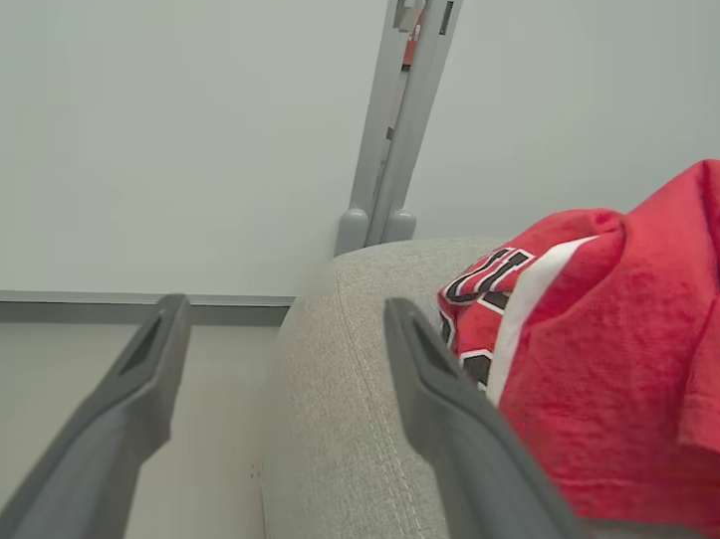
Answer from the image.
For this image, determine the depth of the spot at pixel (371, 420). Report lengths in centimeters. 28.3
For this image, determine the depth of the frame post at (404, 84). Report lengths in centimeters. 63.9
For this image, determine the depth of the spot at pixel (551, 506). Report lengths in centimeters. 6.6
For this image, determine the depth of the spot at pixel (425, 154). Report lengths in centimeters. 69.5
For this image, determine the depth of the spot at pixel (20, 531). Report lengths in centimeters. 5.2
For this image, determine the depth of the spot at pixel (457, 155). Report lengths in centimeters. 70.6
